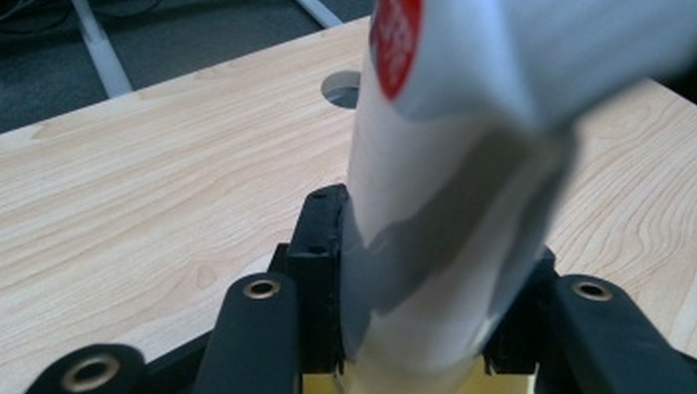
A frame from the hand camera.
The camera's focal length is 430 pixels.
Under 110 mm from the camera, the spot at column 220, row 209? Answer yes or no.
No
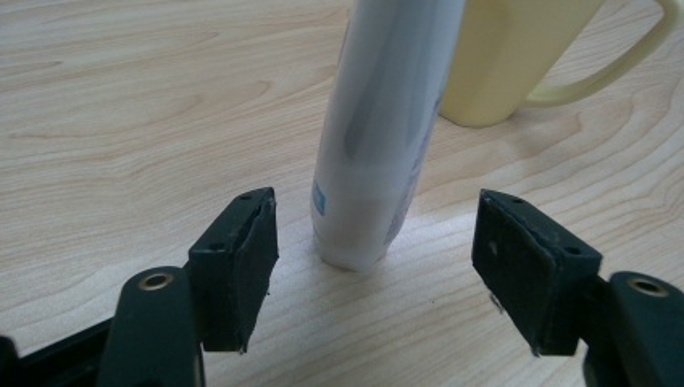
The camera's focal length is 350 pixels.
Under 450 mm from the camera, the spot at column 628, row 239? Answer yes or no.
Yes
